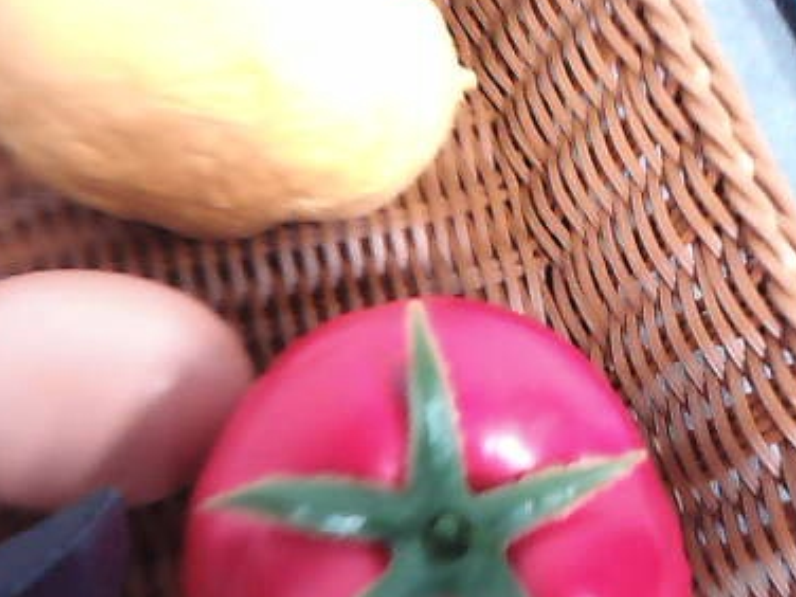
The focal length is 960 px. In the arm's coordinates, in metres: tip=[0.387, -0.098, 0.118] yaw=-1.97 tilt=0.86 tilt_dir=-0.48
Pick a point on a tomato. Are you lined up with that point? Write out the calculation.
Tomato: at (439, 574)
Spot straight below the gripper: (469, 526)
Offset right in the picture: about -0.004 m
Offset up in the picture: about -0.007 m
Picture right, in the arm's axes = (cos(yaw), sin(yaw)) = (cos(-1.97), sin(-1.97)) = (-0.389, -0.921)
Picture up, in the arm's axes = (-sin(yaw), cos(yaw)) = (0.921, -0.389)
Move = offset right * picture right + offset up * picture up = -0.004 * (-0.389, -0.921) + (-0.007) * (0.921, -0.389) = (-0.005, 0.006) m
New position = tip + move = (0.387, -0.098) + (-0.005, 0.006) = (0.382, -0.092) m
Distance to move = sqrt((-0.005)^2 + 0.006^2) = 0.008 m
Lined up (within 0.02 m)? 0.008 < 0.02, so yes
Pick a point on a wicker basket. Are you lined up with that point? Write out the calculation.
Wicker basket: at (604, 197)
Spot straight below the gripper: (469, 526)
Offset right in the picture: about 0.034 m
Offset up in the picture: about 0.083 m
Picture right, in the arm's axes = (cos(yaw), sin(yaw)) = (cos(-1.97), sin(-1.97)) = (-0.389, -0.921)
Picture up, in the arm's axes = (-sin(yaw), cos(yaw)) = (0.921, -0.389)
Move = offset right * picture right + offset up * picture up = 0.034 * (-0.389, -0.921) + 0.083 * (0.921, -0.389) = (0.063, -0.064) m
New position = tip + move = (0.387, -0.098) + (0.063, -0.064) = (0.450, -0.162) m
Distance to move = sqrt(0.063^2 + (-0.064)^2) = 0.090 m
Lined up (within 0.02 m)? 0.090 >= 0.02, so no
